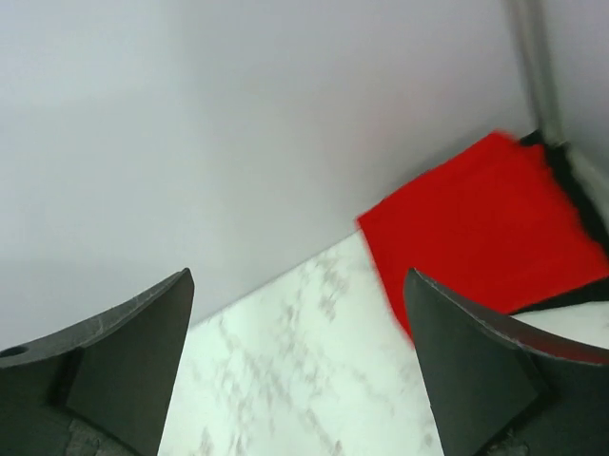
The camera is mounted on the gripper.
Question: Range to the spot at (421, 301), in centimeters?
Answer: ~13.0 cm

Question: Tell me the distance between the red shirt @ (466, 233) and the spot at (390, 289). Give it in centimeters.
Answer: ~12.1 cm

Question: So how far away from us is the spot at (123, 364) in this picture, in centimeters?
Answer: ~9.2 cm

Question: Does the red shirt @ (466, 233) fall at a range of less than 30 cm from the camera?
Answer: nope

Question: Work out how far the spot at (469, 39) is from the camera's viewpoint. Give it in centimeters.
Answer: ~43.6 cm

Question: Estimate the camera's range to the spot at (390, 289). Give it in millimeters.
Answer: ~498 mm

